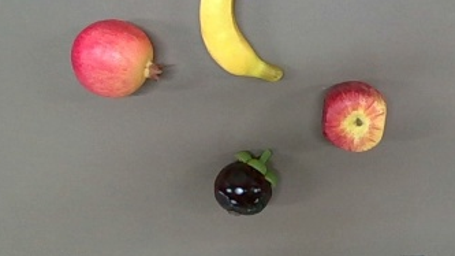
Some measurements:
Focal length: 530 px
Question: For a grab at the centre of this view, which way would the grab be too far relative to the apple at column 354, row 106, left or right?
Answer: left

Question: If someone viewed this photo upside down, would the banana look higher than the apple to them?
Answer: no

Question: Turn this picture through a half turn: is the apple then on the left or right of it?
Answer: left

